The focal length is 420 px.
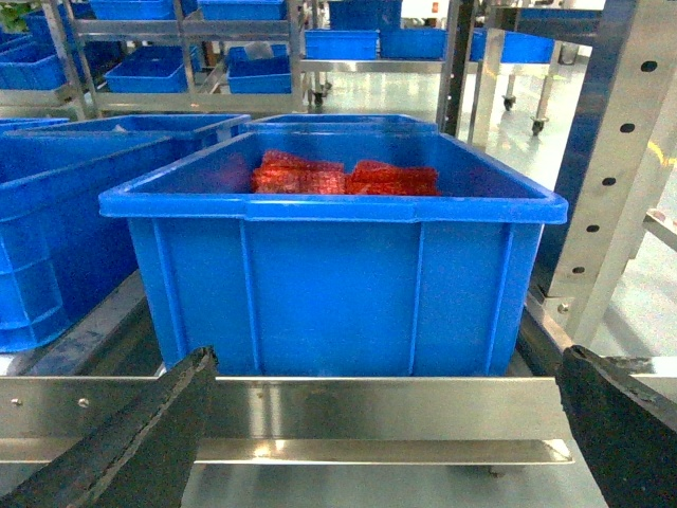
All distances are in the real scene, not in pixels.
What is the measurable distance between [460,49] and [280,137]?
19.07 inches

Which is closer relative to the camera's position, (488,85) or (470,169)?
(470,169)

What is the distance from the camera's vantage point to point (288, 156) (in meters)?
0.725

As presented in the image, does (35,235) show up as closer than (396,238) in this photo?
No

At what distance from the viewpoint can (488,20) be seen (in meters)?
0.913

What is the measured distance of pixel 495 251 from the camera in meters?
0.323

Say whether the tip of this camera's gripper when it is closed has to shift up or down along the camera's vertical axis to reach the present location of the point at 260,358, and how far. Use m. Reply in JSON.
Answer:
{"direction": "down", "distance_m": 0.060}

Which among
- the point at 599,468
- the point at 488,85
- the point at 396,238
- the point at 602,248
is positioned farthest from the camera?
the point at 488,85

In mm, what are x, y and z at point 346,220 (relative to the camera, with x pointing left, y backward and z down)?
(-1, -305, -30)

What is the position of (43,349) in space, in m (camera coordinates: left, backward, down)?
(0.296, -0.416, 0.085)

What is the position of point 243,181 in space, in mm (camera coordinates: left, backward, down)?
(158, -660, -126)

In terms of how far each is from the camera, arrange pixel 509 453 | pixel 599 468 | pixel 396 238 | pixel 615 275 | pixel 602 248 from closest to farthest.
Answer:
pixel 599 468
pixel 396 238
pixel 509 453
pixel 602 248
pixel 615 275

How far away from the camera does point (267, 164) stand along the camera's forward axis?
709mm

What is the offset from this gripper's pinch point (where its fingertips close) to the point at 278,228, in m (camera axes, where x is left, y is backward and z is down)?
(0.059, -0.215, -0.049)

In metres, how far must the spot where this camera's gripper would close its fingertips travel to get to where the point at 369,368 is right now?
0.281

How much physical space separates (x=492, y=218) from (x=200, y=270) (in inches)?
8.89

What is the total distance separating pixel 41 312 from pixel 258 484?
0.406 metres

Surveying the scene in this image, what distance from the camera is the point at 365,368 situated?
0.373m

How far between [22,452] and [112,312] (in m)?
0.140

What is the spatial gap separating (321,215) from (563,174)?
281 millimetres

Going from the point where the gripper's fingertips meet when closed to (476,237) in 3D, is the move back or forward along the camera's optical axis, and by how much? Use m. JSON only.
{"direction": "forward", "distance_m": 0.217}

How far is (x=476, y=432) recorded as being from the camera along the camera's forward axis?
373 mm

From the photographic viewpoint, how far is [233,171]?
0.609 metres

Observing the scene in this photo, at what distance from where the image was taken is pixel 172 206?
0.308 metres

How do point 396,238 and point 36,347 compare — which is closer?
point 396,238

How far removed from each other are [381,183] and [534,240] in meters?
0.372

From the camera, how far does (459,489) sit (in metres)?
0.638
